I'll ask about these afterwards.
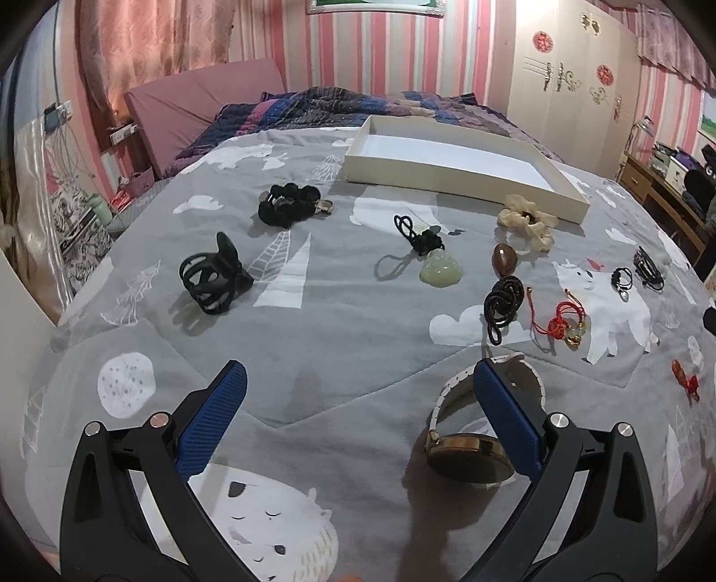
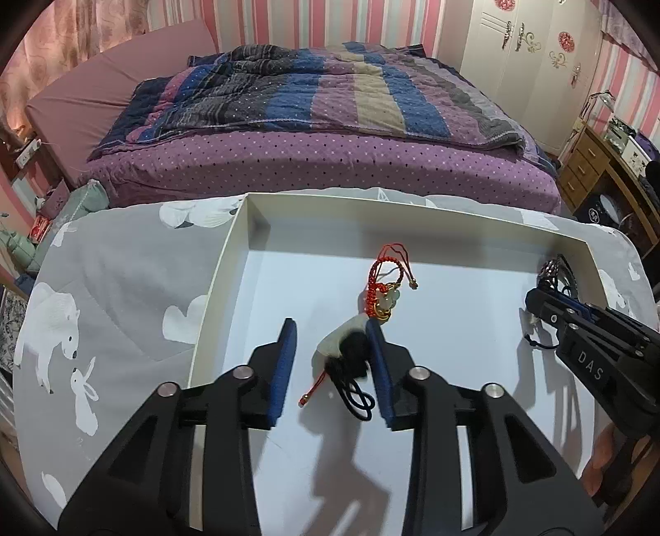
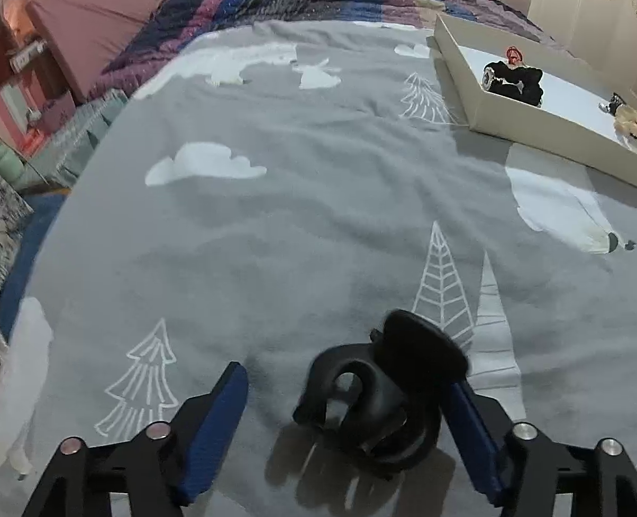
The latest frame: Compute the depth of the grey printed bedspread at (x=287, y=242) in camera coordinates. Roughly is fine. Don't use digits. Six inches.
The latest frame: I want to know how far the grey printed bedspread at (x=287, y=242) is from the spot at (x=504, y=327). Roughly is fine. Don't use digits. Four inches.
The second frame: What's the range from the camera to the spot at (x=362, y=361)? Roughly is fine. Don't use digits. Five inches.
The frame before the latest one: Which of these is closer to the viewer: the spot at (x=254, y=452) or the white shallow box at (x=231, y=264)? The spot at (x=254, y=452).
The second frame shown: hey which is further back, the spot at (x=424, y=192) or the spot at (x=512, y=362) The spot at (x=424, y=192).
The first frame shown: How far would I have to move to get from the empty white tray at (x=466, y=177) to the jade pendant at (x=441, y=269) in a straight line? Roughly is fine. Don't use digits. Six inches.
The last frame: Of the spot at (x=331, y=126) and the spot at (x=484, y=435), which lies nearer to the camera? The spot at (x=484, y=435).
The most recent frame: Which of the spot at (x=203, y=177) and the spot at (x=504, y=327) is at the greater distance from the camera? The spot at (x=203, y=177).
